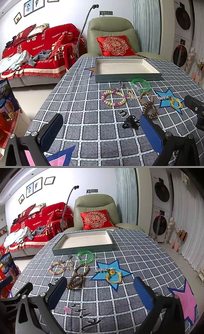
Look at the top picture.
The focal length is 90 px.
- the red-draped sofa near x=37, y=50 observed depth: 139.8 cm
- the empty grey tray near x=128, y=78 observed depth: 34.3 cm
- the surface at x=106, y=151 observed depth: 13.9 cm
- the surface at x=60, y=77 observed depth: 106.7 cm
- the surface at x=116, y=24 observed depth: 117.1 cm
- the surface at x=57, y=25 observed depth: 147.4 cm
